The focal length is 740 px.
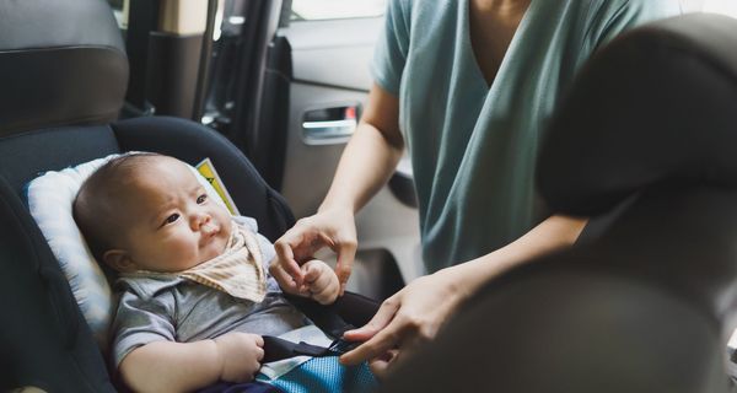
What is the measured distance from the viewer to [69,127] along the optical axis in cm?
121

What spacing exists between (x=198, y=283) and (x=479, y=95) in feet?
1.65

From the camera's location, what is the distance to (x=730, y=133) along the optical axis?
0.34 meters

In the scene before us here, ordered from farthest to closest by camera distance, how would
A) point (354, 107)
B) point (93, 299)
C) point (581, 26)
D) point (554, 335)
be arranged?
point (354, 107), point (93, 299), point (581, 26), point (554, 335)

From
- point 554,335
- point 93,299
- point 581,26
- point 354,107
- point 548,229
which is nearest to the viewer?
point 554,335

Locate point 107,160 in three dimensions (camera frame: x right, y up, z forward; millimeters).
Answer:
(-426, 59, 1212)

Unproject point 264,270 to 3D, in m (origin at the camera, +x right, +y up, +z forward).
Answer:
(-0.17, -0.12, 1.20)

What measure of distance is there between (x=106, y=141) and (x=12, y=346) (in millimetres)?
457

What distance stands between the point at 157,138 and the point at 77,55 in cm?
19

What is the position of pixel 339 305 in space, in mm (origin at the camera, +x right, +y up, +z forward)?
(-45, -170, 1163)

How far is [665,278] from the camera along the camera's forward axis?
34cm

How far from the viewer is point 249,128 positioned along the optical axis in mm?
1971

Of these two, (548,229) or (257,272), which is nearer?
(548,229)

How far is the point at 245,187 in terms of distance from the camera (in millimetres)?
1310

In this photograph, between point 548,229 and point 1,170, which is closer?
point 548,229

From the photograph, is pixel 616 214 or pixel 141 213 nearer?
pixel 616 214

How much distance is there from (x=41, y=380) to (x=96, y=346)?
2.8 inches

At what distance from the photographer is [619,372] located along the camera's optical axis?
0.32 m

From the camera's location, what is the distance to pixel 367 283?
2.01 m

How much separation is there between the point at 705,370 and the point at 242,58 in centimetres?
174

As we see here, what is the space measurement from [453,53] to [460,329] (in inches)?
30.4

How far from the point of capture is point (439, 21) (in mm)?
1057

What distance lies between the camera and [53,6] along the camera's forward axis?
3.76ft
